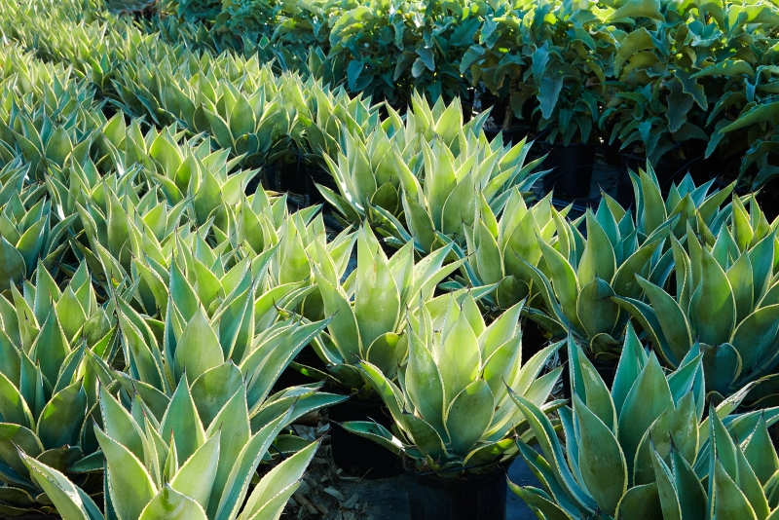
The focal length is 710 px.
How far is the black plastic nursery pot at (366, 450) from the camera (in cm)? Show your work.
Edges: (369, 398), (369, 479)
Physical size ≈ 22.5 cm
Size in the image = 479 − 398 = 81 px
Depth = focal length × physical size / size in the image = 710 × 22.5 / 81 = 197.2 cm
